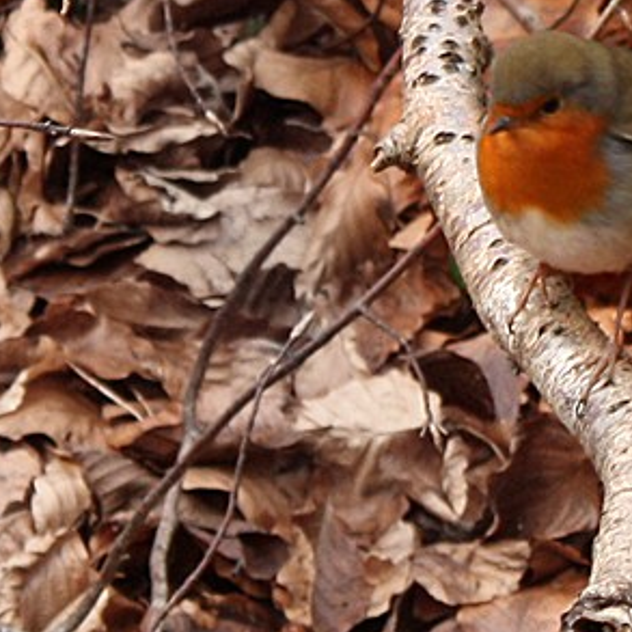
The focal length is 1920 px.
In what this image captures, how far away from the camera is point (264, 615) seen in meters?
3.93

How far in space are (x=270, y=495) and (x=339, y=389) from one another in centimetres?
29

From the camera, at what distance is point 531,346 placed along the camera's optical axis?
8.42ft

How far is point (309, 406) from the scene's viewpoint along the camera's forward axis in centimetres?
413

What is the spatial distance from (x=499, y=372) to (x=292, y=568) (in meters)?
0.59

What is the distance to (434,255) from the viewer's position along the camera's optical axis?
4.25 meters

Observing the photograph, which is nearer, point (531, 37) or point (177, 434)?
point (531, 37)

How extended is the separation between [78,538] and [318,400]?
23.3 inches

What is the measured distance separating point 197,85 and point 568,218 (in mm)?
2165

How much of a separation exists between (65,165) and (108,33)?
39cm

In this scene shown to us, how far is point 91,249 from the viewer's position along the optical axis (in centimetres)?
453

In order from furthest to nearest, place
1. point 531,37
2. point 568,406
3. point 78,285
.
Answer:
1. point 78,285
2. point 531,37
3. point 568,406

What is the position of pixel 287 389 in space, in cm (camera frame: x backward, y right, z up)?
(-422, -6, -16)

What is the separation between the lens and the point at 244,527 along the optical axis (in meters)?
3.97

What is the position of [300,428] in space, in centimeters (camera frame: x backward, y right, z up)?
(-410, -3, -24)

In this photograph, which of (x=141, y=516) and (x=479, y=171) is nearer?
(x=479, y=171)

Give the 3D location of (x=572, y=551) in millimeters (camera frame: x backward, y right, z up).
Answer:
(-3719, 499, -457)

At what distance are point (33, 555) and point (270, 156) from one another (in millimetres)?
1207

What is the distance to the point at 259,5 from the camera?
482 centimetres

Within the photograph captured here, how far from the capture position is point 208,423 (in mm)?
4088

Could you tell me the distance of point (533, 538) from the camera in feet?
12.4

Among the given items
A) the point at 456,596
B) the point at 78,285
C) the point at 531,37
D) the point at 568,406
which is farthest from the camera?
the point at 78,285
